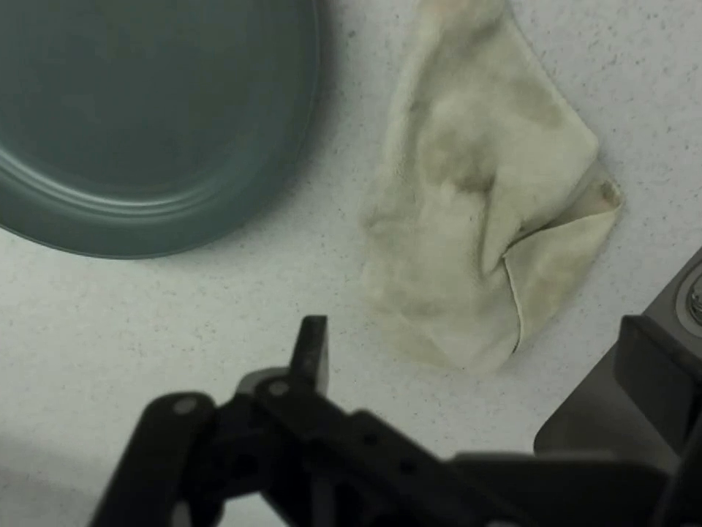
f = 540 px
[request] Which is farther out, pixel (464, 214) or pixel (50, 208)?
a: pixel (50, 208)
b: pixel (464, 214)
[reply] a
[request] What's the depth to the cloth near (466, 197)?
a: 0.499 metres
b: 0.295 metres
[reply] b
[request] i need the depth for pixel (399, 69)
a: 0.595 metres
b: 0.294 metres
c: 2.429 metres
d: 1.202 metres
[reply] b
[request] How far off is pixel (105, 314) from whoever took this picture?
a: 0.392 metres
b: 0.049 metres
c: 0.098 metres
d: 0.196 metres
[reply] a
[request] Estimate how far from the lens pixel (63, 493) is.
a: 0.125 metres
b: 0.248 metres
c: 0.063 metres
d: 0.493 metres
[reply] d
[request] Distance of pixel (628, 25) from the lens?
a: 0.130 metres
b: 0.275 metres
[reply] b
